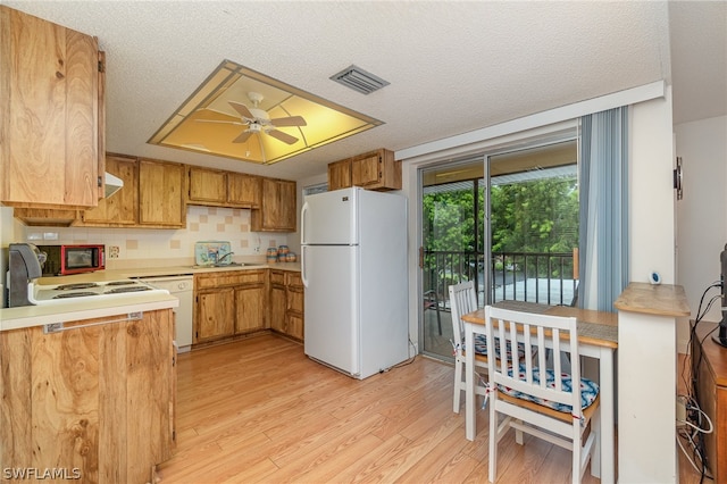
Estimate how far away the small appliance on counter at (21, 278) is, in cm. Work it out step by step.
Edges: (26, 243), (22, 306)
Real size ≈ 30.9 cm
Size in pixels = √((26 − 22)² + (306 − 243)²) = 63 px
Focal length ≈ 320 px
Distance from the camera = focal length × real size / size in pixels = 320 × 30.9 / 63 = 157.0 cm
